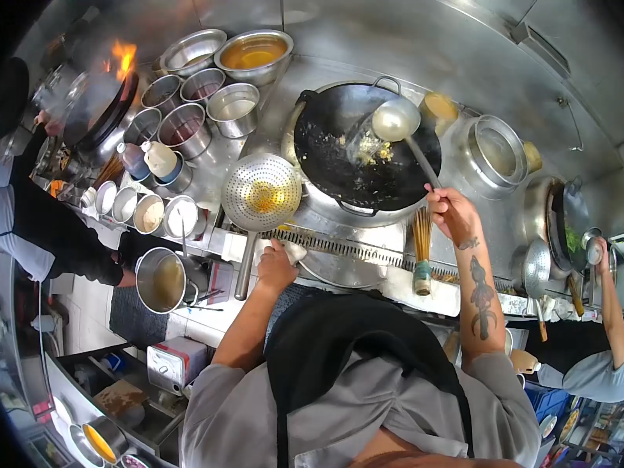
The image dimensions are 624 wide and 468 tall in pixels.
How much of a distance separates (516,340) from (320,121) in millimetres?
1168

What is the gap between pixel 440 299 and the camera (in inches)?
24.57

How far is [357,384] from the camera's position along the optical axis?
22.8 centimetres

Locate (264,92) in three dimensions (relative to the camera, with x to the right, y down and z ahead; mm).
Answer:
(-183, -520, 761)

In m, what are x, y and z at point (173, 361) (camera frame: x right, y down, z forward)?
(-0.730, 0.645, 0.954)

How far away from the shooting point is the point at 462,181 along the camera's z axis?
2.691 ft

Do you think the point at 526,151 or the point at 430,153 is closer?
the point at 430,153

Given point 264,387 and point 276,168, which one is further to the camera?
point 276,168

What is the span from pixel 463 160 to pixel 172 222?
107.0 cm

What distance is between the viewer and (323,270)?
0.65 meters

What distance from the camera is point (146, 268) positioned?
2.781 feet

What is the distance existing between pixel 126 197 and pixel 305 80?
86.5cm

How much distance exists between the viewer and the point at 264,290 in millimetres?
506

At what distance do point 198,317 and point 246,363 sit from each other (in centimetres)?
120.6

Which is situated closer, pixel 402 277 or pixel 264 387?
pixel 264 387

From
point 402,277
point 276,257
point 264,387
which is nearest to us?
point 264,387

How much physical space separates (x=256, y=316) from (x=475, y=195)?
0.93m

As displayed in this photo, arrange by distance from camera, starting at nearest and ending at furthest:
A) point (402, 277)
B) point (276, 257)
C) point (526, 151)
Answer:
point (276, 257), point (402, 277), point (526, 151)

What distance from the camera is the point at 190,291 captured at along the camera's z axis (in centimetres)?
84.5

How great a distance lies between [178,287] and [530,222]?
5.537 ft

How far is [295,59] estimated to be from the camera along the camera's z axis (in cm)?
87.5

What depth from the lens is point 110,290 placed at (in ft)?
4.33

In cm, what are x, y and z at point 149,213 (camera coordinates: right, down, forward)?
(-53.3, -6.8, 65.2)
